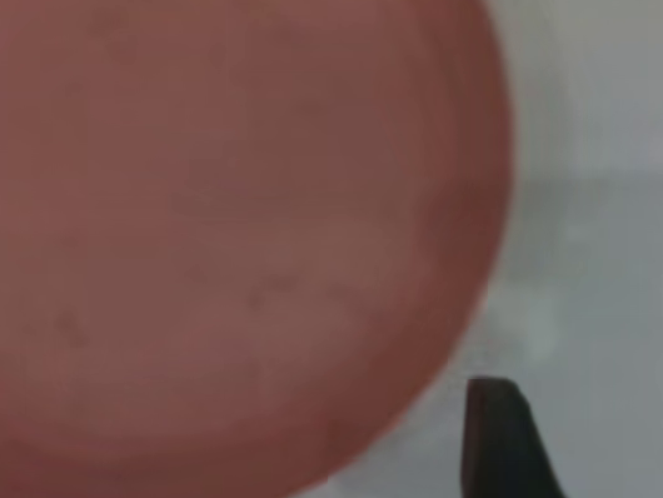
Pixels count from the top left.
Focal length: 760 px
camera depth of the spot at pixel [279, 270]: 23 cm
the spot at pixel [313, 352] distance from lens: 22 cm
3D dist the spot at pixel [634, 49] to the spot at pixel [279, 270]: 12 cm
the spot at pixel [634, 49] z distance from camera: 23 cm
